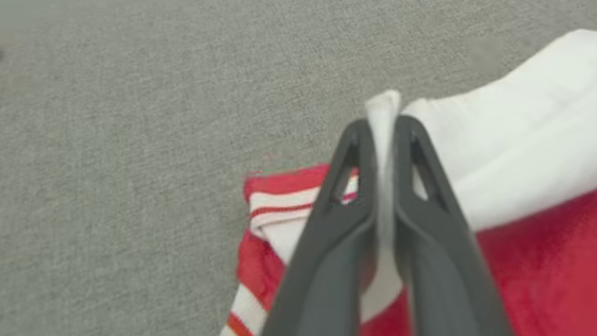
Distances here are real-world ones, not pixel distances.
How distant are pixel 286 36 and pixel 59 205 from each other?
13.1 cm

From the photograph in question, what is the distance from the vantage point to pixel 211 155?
0.748 feet

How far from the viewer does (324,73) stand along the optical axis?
9.72 inches

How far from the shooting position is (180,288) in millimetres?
191

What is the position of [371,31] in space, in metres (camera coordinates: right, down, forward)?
(0.038, -0.071, 0.261)

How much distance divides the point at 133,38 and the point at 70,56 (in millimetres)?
35

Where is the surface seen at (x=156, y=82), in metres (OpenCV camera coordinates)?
(-0.068, -0.043, 0.271)

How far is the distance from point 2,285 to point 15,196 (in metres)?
0.043

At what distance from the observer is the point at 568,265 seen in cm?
15.7

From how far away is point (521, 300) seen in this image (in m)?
0.154

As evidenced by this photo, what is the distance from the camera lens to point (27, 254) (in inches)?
8.55

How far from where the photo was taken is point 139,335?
0.603 ft

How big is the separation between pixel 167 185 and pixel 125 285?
0.142 feet

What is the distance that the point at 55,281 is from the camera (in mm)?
206

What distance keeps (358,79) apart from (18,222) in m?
0.152

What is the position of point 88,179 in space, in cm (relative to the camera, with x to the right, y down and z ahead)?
(-8.6, 0.4, 23.6)

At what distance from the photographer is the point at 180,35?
0.981ft

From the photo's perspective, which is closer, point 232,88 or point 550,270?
point 550,270

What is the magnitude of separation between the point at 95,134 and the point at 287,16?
4.51 inches
